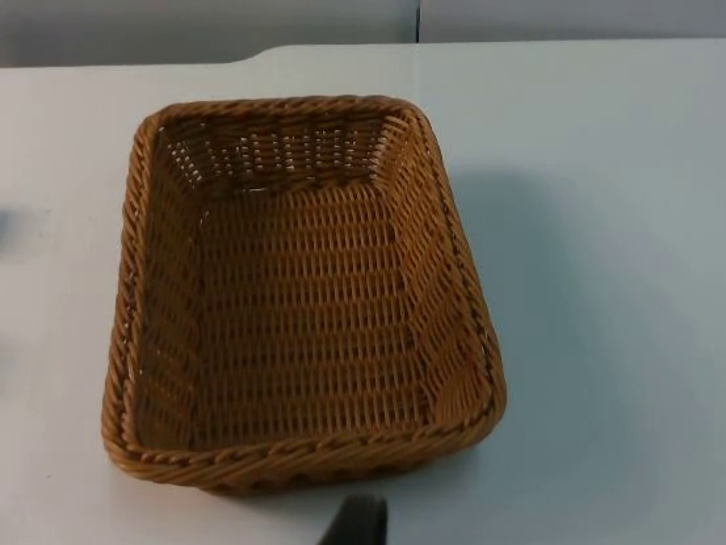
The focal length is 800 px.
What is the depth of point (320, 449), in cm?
38.3
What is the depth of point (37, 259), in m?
0.543
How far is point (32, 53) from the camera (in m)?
0.766
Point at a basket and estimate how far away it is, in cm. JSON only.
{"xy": [305, 338], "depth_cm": 49.7}
